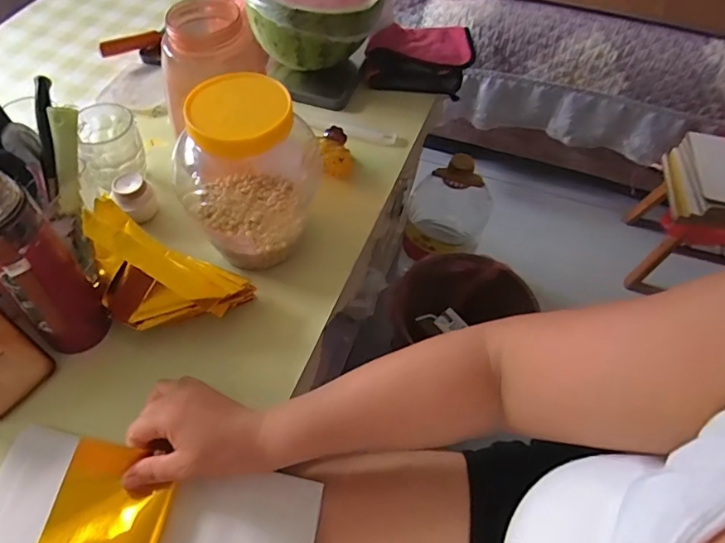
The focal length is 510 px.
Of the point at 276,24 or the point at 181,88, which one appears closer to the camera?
the point at 181,88

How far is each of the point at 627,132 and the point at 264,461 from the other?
1.10m

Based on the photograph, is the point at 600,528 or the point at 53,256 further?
the point at 53,256

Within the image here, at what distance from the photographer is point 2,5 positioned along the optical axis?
47.81 inches

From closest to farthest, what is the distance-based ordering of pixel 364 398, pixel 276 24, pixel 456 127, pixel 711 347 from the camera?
1. pixel 711 347
2. pixel 364 398
3. pixel 276 24
4. pixel 456 127

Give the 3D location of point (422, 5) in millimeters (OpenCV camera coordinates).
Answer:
(133, -598, 1155)

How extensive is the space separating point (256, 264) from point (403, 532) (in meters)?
0.30

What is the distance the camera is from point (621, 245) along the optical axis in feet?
4.33

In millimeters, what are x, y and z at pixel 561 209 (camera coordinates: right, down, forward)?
(506, -158, 1355)

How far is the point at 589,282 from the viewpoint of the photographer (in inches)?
53.00

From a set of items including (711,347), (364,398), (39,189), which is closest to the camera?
(711,347)

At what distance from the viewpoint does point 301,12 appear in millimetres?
623

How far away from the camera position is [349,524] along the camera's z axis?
1.447 ft

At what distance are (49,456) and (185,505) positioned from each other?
145mm

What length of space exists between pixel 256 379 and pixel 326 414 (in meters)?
0.12

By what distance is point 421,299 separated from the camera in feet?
2.99

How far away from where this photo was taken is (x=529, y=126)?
1239 millimetres

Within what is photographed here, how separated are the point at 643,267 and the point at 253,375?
979 mm

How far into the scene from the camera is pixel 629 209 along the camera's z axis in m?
1.31

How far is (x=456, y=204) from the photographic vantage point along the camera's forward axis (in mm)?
1043

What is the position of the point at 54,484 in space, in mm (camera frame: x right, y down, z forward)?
(-276, 191, 429)

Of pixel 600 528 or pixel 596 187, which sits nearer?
pixel 600 528

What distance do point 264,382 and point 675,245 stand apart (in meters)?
0.97
